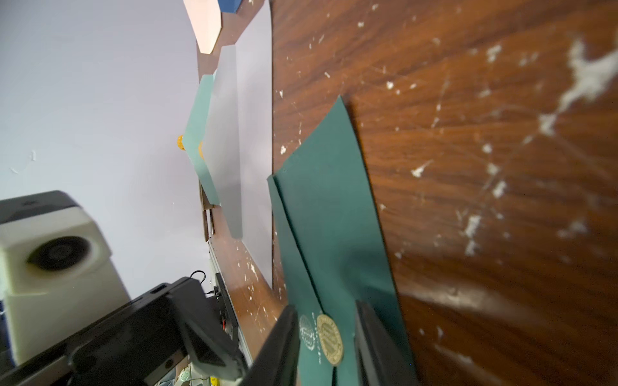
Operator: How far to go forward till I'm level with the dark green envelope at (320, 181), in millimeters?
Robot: Close to 51 millimeters.
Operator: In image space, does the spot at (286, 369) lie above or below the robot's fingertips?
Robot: The spot at (286, 369) appears below the robot's fingertips in the photo.
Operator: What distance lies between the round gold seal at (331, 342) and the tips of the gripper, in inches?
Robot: 1.8 inches away.
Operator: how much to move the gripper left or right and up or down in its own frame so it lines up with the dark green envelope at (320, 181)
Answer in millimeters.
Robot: It's 1 millimeter to the right and 38 millimeters up in the gripper's frame.
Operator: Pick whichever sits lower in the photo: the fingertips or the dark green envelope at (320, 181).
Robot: The fingertips are lower in the photo.
